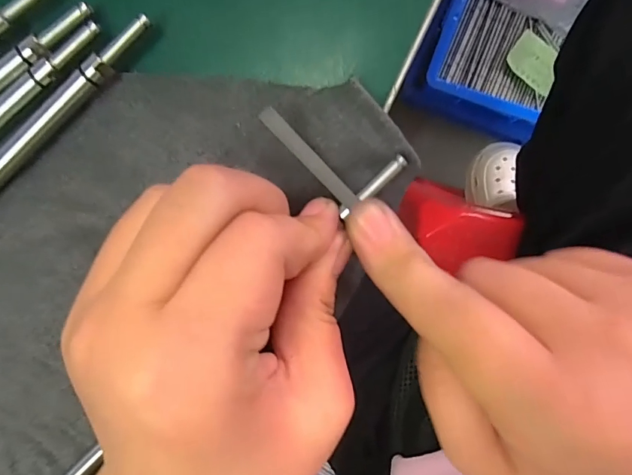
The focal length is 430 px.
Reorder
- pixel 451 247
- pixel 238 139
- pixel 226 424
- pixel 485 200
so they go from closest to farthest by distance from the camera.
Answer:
pixel 226 424, pixel 238 139, pixel 451 247, pixel 485 200

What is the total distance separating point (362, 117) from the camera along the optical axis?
0.437ft

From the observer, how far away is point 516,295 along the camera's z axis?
12.5cm

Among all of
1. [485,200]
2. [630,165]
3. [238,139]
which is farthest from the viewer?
[485,200]

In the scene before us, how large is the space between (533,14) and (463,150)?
0.340 m

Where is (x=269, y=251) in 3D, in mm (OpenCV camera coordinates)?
(-11, 3, 101)

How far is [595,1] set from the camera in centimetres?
37.0

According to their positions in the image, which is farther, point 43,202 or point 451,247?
point 451,247

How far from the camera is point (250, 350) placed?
97 mm

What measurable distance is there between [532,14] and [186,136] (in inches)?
26.80

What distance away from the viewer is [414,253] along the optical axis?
0.425ft

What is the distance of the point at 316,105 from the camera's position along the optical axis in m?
0.135

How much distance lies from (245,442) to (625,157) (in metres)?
0.358

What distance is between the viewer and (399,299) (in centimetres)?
12.7

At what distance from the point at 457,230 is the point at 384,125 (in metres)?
0.330

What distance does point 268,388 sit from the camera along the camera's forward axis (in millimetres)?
113

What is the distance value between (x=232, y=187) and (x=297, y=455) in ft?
0.231

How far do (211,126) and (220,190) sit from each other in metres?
0.050

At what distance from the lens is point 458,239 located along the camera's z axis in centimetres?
43.9

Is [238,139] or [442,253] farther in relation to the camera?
[442,253]

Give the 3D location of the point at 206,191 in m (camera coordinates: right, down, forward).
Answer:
(-0.026, -0.011, 0.101)

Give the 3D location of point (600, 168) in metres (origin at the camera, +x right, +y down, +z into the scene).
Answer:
(0.225, -0.054, 0.342)

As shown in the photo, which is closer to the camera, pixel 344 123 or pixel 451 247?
pixel 344 123
